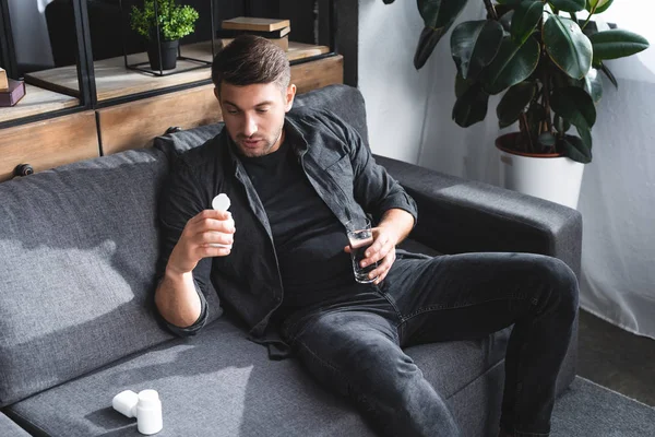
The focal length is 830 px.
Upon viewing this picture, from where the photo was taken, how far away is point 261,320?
1976mm

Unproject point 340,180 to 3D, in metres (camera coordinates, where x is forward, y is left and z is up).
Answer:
(2.13, -0.03, 0.10)

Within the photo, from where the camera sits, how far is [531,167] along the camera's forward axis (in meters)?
2.75

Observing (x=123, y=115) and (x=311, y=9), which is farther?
(x=311, y=9)

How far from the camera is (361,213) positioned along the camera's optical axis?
216 cm

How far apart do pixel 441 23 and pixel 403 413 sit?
1335 millimetres

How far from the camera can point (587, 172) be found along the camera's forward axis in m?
2.99

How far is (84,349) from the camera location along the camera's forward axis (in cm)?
180

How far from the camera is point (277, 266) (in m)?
1.97

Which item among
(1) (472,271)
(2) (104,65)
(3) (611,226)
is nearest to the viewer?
(1) (472,271)

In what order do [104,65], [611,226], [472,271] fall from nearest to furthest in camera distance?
[472,271]
[104,65]
[611,226]

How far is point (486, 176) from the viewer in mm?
3316

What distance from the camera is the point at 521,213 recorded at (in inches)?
89.7

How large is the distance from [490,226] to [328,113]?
1.80ft

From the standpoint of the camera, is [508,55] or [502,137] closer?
[508,55]

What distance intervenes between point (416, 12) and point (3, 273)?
5.95 feet

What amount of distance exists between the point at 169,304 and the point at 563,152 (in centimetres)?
151

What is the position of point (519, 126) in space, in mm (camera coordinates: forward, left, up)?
(3039, -697, 336)

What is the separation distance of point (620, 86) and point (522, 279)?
111 centimetres

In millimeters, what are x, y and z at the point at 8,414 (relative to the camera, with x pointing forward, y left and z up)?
(1734, 663, -407)

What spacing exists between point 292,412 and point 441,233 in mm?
928

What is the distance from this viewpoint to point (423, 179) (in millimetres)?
2533

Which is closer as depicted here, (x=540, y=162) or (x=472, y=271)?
(x=472, y=271)
